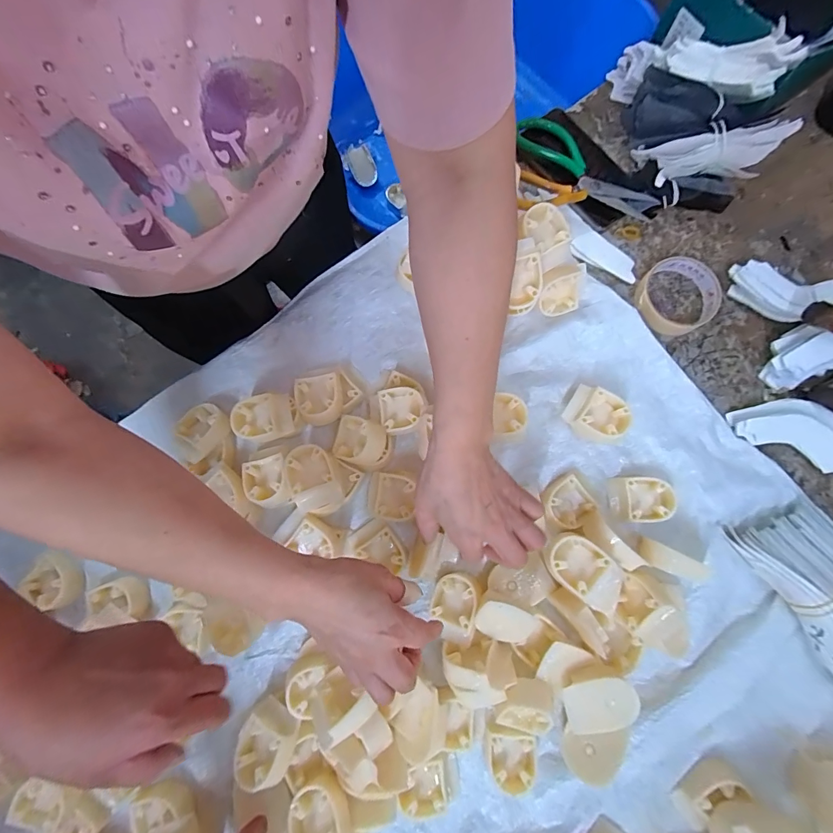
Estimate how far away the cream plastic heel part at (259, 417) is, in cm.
42.9
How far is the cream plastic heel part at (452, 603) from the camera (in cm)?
39.3
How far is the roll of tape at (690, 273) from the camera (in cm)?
44.3
